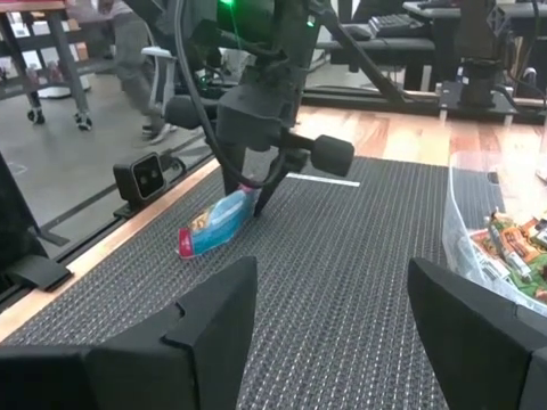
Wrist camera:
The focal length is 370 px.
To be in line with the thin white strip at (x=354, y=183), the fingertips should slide 57 millimeters right.
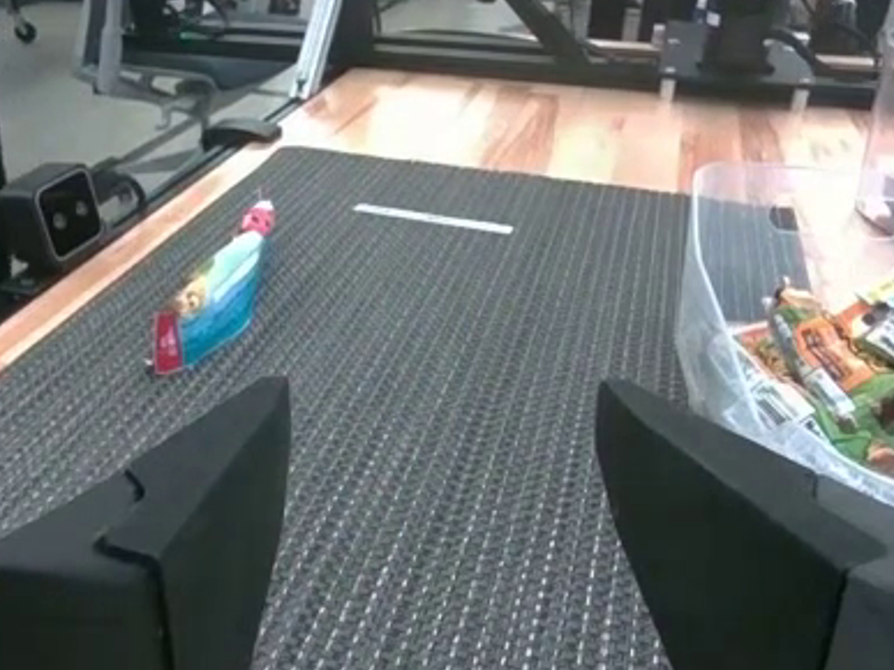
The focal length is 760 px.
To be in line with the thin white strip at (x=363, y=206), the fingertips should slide 20 millimeters left.
